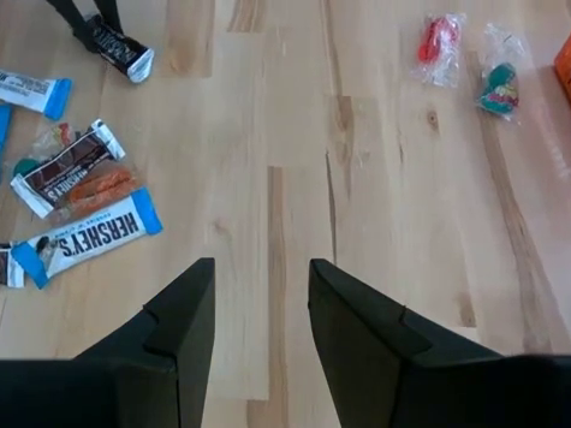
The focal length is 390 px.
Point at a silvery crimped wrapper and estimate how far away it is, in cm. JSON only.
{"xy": [130, 55], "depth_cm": 30.6}
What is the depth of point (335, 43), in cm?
32.7
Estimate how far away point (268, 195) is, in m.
0.28
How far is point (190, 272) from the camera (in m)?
0.10
